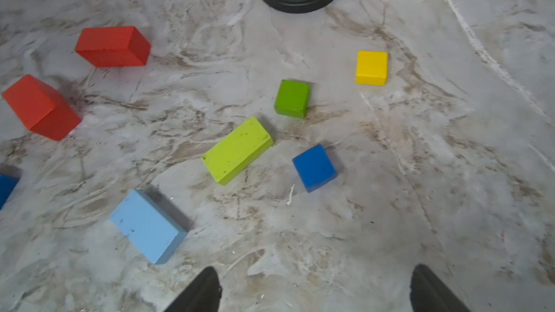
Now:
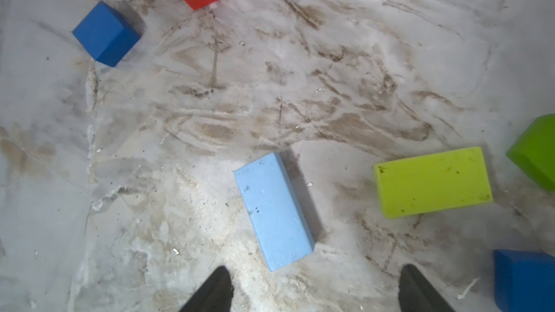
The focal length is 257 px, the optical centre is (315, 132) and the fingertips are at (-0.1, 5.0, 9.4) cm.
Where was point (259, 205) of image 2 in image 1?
[133, 227]
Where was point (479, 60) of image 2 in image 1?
[244, 77]
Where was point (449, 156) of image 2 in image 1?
[238, 128]
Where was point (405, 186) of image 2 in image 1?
[221, 158]
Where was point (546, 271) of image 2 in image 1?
[313, 155]
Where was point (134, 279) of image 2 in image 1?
out of view
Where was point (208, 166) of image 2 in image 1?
[94, 231]
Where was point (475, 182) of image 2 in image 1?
[257, 132]
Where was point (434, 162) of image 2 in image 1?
[232, 136]
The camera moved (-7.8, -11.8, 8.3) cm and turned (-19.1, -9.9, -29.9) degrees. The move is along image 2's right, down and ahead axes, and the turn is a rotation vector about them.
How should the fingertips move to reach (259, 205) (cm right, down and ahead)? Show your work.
Match in image 1: (133, 227)
Lens distortion: small
Without the rotation = (133, 227) rotated by (19.1, 9.9, 29.9) degrees = (193, 56)
Disparity in y = 56 − 205 = -149 px
Pixels from centre = 56 − 132 = -76 px
Depth = (focal length × move down − pixels from centre × move ahead) / disparity = (257 × (-11.8) − (-76) × 8.3) / (-149) = (-3032.6 − (-630.8)) / (-149) = -2401.8 / (-149) = 16.1 cm
Right of the camera ≈ -3.5 cm
Down from the camera ≈ 4.3 cm
From the fingertips = (right, down, depth) − fingertips = (-3.5, 4.3, 16.1) − (-0.1, 5.0, 9.4) = (-3.4, -0.7, 6.7) cm
Between the fingers? no
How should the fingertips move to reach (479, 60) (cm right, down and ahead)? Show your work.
Match in image 1: (244, 77)
Lens distortion: small
Without the rotation = (244, 77) rotated by (19.1, 9.9, 29.9) degrees = (346, -39)
Disparity in x = 346 − 479 = -133 px
Pixels from centre = 346 − 315 = 31 px
Depth = (focal length × move right − pixels from centre × move ahead) / disparity = (257 × (-7.8) − 31 × 8.3) / (-133) = (-2004.6 − 257.3) / (-133) = -2261.9 / (-133) = 17.0 cm
Right of the camera ≈ 10.9 cm
Down from the camera ≈ -4.5 cm
From the fingertips = (right, down, depth) − fingertips = (10.9, -4.5, 17.0) − (-0.1, 5.0, 9.4) = (11.0, -9.5, 7.6) cm
Between the fingers? no
